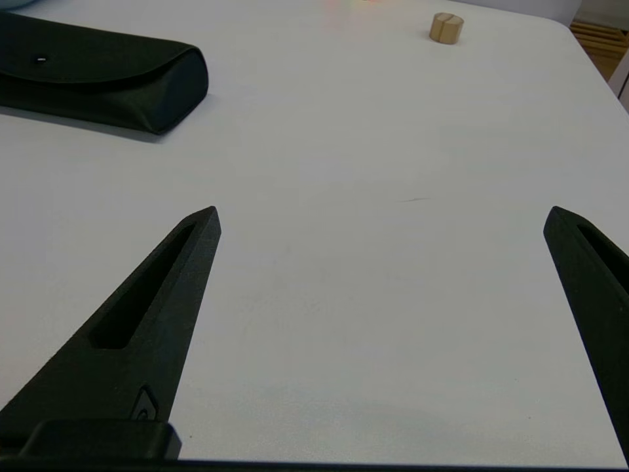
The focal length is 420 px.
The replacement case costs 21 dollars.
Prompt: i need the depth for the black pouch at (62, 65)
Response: 0.362 metres.

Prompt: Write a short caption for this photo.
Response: A dark case and a small wooden piece rest on a white table in front of an open gripper.

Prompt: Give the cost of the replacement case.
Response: 21 dollars

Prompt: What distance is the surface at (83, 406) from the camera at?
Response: 0.074 metres.

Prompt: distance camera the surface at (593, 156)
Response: 0.381 metres.

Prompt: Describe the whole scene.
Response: Two black gripper fingers are spread open over a mostly empty white tabletop. A dark case with a flap lies at the upper left, and a small light-brown wooden piece stands near the far edge of the table.

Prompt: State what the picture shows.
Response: The picture shows a white table seen between two black gripper fingers, with a dark flap case and a small wooden object on it.

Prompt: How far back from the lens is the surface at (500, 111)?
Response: 0.429 metres.

